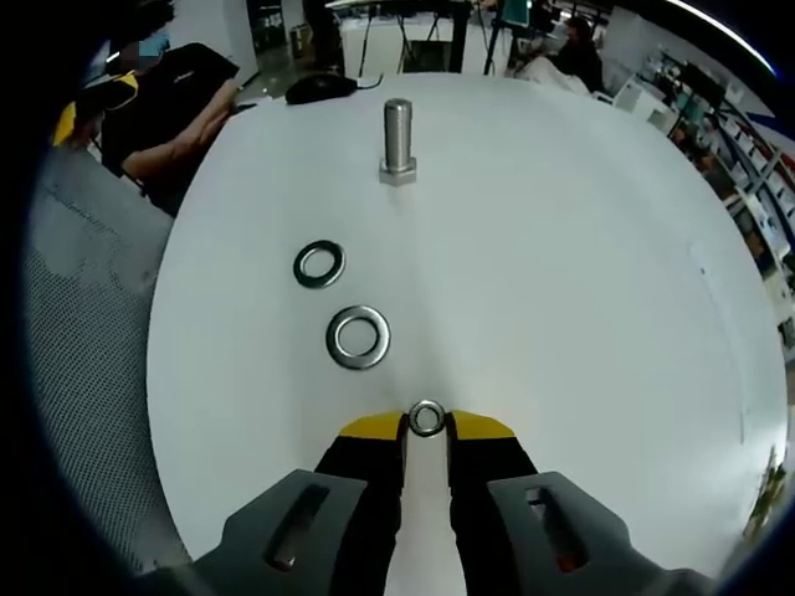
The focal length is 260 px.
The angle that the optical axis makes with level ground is 65°.
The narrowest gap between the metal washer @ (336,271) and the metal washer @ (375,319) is 2.0 centimetres.
